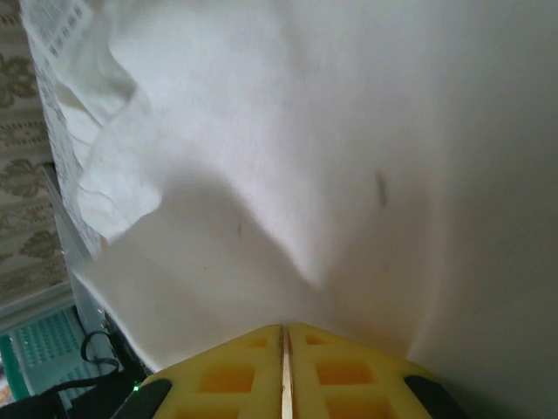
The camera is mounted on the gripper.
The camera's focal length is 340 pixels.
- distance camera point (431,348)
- 71 millimetres.
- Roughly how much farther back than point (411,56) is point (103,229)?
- 137 millimetres.
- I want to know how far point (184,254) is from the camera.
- 121 millimetres.
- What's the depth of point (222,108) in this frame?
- 94 millimetres.
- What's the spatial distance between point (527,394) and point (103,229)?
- 204 millimetres.
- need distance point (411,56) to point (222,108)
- 51 millimetres.
